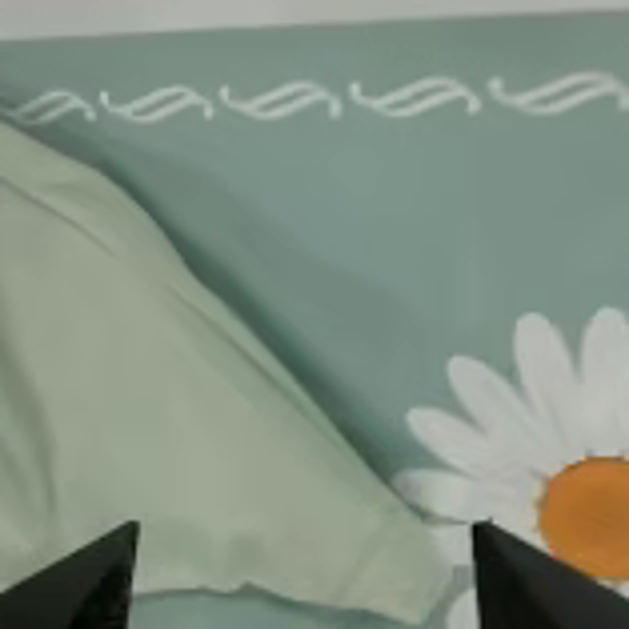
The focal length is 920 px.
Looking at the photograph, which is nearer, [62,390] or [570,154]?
[570,154]

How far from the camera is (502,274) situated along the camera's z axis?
0.785 ft

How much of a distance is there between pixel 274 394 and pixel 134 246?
5.9cm

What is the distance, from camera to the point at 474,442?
10.03 inches

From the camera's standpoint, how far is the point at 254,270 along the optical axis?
0.845ft

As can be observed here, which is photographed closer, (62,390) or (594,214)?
(594,214)

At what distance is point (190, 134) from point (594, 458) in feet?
0.457

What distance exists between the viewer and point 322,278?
0.829 feet

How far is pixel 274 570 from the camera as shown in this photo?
0.286m

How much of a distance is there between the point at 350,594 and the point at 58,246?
0.138 m

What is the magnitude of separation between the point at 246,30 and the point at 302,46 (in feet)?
0.050

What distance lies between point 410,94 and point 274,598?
0.528 feet

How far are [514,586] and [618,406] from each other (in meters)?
0.089

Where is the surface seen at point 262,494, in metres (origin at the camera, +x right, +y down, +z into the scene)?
(-0.016, 0.055, 0.279)

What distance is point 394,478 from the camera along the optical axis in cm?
26.5

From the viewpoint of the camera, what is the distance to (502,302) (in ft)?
0.792

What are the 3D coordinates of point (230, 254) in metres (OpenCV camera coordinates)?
(-0.024, -0.017, 0.258)

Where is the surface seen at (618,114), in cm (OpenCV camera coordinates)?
(7.2, -4.7, 22.2)

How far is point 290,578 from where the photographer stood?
0.285 metres

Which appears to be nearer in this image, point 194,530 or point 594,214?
point 594,214

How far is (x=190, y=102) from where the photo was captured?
248 mm
